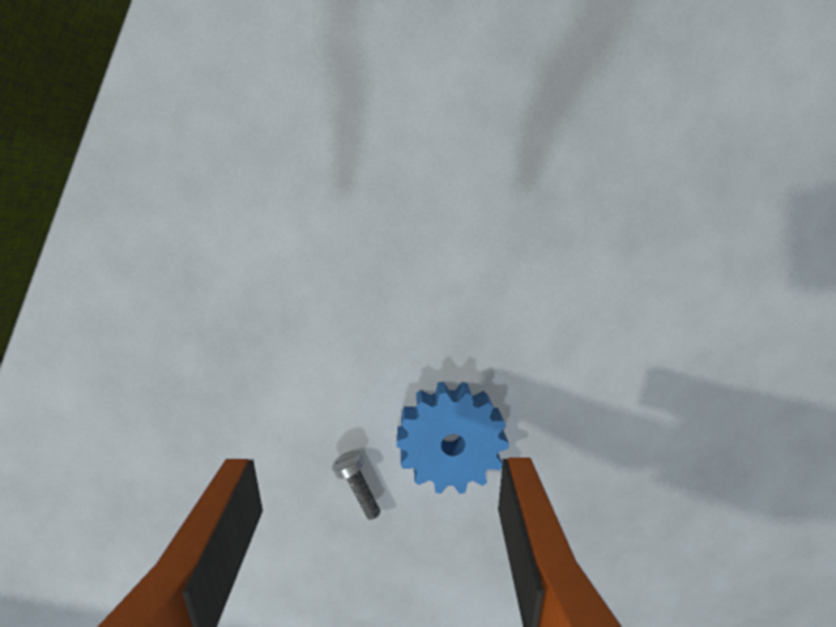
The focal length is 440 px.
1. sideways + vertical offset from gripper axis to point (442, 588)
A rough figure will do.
Adjust 2 cm right and 15 cm down.
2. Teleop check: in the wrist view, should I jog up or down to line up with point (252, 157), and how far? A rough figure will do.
Shift 8 cm up to line up.
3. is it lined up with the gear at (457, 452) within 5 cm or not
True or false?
false
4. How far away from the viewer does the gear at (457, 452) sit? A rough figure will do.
Close to 21 cm.
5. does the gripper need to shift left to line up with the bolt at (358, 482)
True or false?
true
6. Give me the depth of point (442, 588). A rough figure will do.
I'd say 24 cm.
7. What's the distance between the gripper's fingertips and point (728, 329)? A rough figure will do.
That's about 19 cm.
